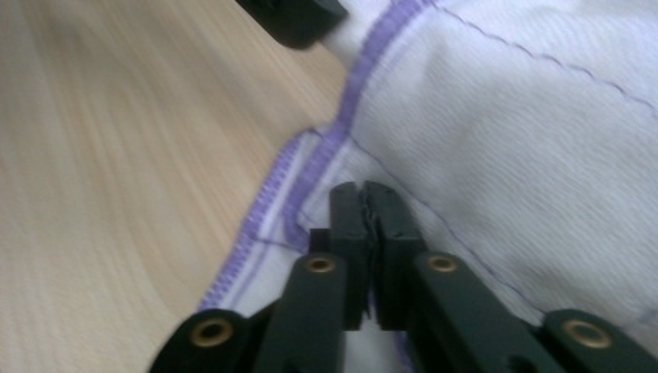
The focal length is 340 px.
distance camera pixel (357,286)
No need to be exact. Looks like 8 centimetres.
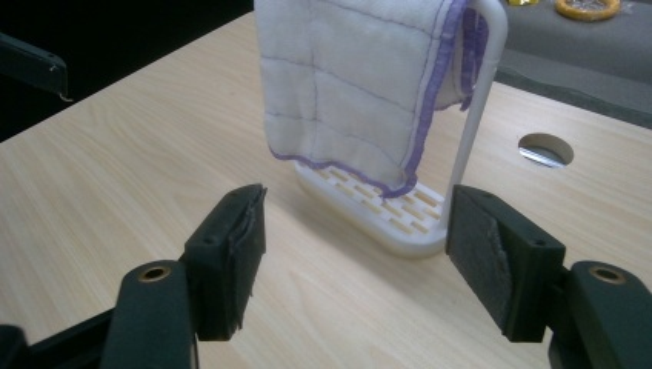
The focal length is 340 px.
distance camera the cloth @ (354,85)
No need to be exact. Looks like 20 centimetres.
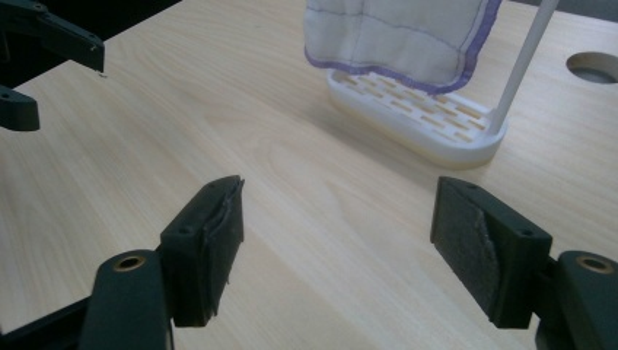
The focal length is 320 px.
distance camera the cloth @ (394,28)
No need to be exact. Looks like 21 centimetres.
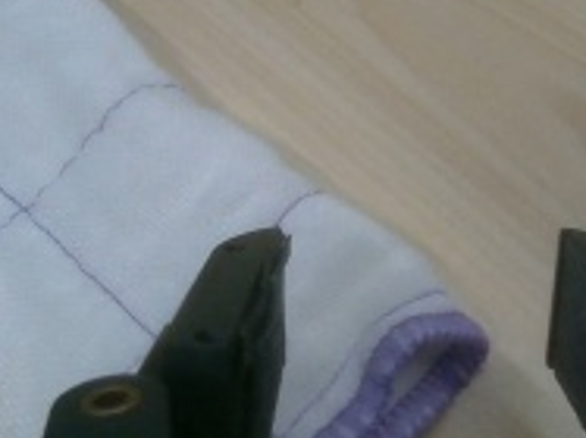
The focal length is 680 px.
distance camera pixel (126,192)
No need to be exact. Looks like 15 centimetres.
